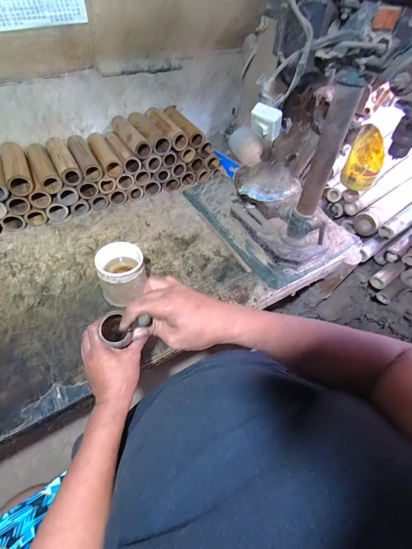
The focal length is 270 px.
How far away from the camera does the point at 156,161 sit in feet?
2.679

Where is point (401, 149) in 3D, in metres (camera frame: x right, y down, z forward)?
(0.321, -0.204, 0.445)

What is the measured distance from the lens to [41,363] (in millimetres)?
551

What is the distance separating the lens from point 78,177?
0.733m

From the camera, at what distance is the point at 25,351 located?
56.2 centimetres

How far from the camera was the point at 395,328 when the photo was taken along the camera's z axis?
1126mm

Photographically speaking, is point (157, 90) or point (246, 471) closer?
point (246, 471)

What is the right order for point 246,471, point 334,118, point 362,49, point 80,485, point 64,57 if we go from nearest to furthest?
1. point 246,471
2. point 80,485
3. point 362,49
4. point 334,118
5. point 64,57

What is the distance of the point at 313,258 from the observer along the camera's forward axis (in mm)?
723

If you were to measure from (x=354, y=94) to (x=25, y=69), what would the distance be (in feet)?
2.565

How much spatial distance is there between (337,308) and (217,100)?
946 mm

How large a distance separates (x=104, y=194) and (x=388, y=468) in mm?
843

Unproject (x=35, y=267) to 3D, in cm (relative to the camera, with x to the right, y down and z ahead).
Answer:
(-42.8, -1.7, 68.2)

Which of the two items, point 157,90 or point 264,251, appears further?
point 157,90

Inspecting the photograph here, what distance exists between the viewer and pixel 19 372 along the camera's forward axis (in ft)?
1.772

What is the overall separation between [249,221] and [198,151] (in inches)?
11.75

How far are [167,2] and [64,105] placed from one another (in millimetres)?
371

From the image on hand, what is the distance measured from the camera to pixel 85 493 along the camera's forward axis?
326 mm

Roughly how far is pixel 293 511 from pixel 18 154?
916 millimetres

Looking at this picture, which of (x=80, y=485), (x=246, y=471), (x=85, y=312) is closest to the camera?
(x=246, y=471)

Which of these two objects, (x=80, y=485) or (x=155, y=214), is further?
(x=155, y=214)

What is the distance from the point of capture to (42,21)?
616 millimetres

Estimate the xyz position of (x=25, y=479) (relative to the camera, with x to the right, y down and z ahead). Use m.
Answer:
(-0.570, 0.648, 0.860)
